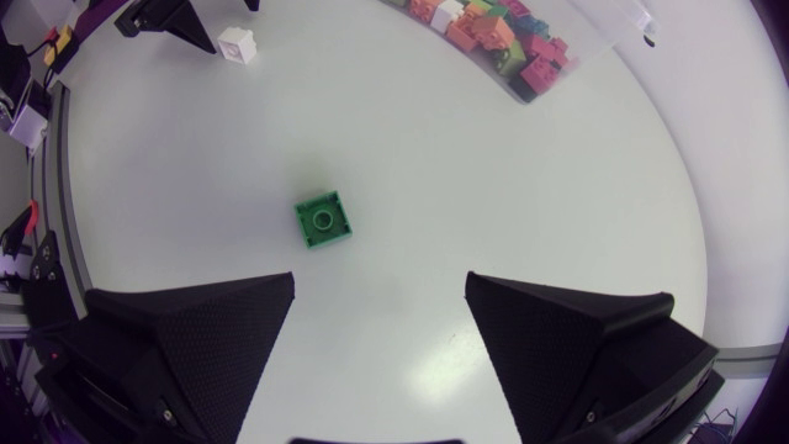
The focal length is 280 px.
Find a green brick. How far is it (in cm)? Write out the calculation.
Position in the image: (324, 223)
Endpoints: (301, 227), (344, 212)
Apparent size = √((344 - 301)² + (227 - 212)²) = 46 px
True size ≈ 3.3 cm
Distance from the camera = focal length × true size / apparent size = 280 × 3.3 / 46 = 20.1 cm
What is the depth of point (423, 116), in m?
0.238
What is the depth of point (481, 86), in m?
0.258
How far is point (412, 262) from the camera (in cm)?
20.8
